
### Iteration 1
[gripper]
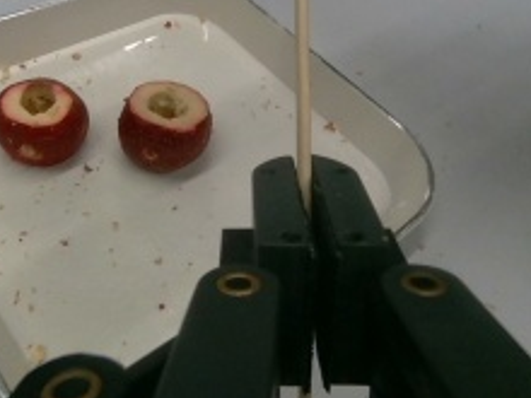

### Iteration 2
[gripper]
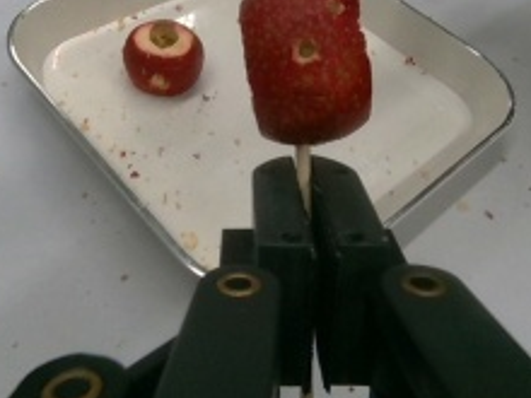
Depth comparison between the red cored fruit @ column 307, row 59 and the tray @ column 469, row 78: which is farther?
The tray is the farther one.
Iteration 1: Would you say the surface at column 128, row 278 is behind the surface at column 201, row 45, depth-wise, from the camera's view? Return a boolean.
false
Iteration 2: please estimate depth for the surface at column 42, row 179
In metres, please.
It's roughly 0.170m from the lens.
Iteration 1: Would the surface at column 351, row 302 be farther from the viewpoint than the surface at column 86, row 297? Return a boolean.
false
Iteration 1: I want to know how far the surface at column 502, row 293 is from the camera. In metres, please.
Around 0.182m.
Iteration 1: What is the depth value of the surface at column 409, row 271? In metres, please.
It's 0.073m away.
